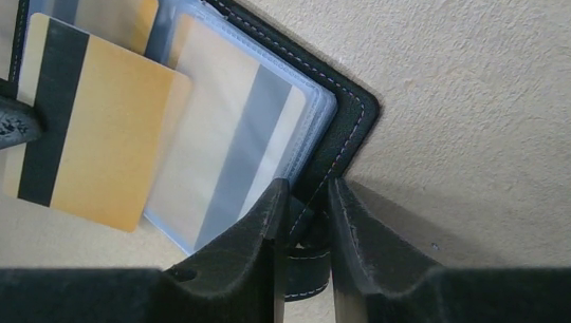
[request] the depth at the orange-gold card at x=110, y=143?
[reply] Depth: 17.3 centimeters.
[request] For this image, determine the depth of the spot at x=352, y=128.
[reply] The depth is 13.8 centimeters.
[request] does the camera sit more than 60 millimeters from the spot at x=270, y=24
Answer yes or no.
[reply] yes
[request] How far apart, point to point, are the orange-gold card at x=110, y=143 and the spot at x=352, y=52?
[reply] That's roughly 9.6 centimeters.
